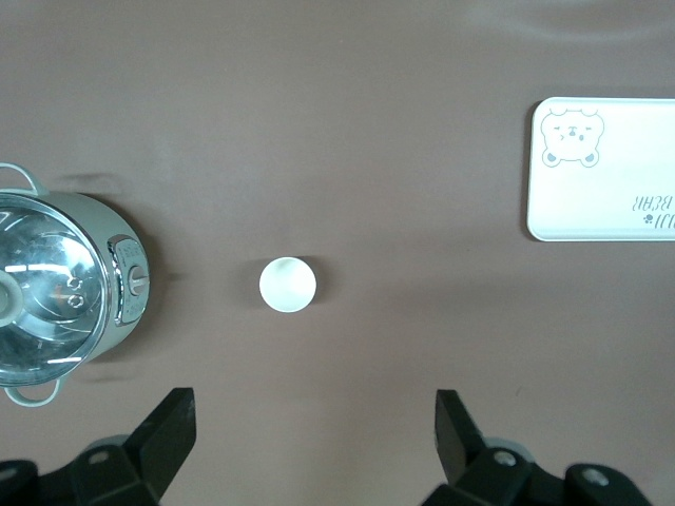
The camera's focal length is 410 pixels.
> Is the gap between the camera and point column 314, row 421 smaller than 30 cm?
No.
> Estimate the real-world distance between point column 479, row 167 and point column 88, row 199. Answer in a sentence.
As the crow flies, point column 479, row 167 to point column 88, row 199 is 58.1 cm.
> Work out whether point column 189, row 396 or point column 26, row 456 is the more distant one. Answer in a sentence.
Out of point column 189, row 396 and point column 26, row 456, the one further from the camera is point column 26, row 456.
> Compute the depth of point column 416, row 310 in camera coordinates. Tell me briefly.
Point column 416, row 310 sits 66.1 cm from the camera.
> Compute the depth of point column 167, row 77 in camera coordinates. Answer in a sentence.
The camera sees point column 167, row 77 at a depth of 59.9 cm.
